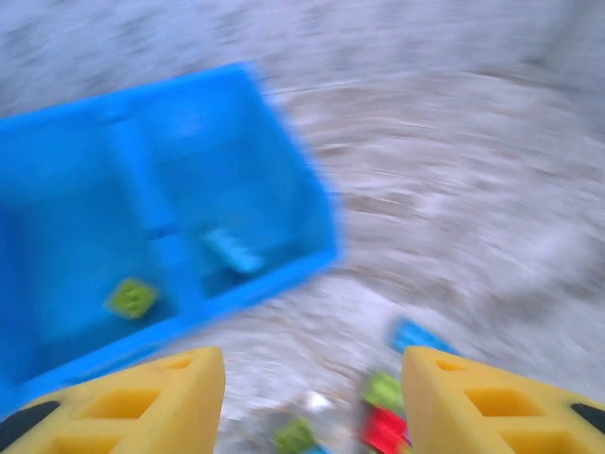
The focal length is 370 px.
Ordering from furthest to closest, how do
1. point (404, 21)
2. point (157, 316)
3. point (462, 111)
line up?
1. point (462, 111)
2. point (404, 21)
3. point (157, 316)

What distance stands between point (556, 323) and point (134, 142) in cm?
50.6

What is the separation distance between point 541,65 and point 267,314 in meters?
0.702

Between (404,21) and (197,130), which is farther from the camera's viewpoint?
(404,21)

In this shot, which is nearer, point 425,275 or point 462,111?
point 425,275

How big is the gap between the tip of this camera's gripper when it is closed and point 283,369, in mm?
299

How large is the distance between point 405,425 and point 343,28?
19.61 inches

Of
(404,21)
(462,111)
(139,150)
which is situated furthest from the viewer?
(462,111)

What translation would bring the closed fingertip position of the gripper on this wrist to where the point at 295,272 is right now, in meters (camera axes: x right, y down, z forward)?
(-0.013, 0.009, 0.272)

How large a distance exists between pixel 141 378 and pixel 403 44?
0.631 metres

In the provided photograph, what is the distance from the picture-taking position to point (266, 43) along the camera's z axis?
499 millimetres

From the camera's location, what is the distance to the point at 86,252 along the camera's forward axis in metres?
0.398

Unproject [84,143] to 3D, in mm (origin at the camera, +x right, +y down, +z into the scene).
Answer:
(-233, -88, 385)

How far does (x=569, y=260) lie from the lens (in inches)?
19.03

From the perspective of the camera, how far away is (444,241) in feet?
1.549

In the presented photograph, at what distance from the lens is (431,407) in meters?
0.072

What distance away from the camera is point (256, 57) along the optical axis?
1.684 feet

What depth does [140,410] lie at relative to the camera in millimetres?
72

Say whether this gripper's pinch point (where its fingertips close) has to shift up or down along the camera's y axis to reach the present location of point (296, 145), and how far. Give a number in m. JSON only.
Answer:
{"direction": "up", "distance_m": 0.117}

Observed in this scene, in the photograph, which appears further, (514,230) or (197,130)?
(514,230)

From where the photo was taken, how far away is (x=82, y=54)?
43.0cm

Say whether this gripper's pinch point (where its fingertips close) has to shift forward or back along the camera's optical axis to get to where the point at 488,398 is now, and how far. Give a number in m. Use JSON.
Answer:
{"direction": "back", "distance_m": 0.023}

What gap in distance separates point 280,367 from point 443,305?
201 mm

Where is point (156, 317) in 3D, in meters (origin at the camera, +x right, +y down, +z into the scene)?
(-0.152, 0.091, 0.373)

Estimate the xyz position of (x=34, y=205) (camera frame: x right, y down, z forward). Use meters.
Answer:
(-0.308, -0.025, 0.415)

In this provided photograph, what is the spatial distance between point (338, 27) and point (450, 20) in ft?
0.632

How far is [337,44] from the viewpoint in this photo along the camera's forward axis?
1.776ft
